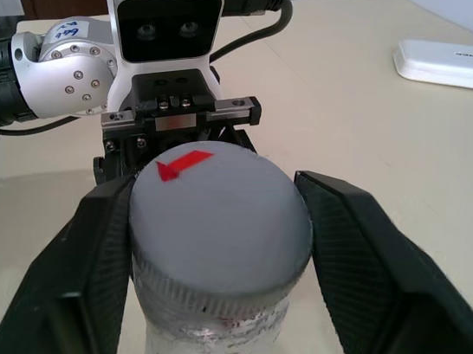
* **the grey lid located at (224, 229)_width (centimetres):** 4
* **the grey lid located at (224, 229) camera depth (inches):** 3
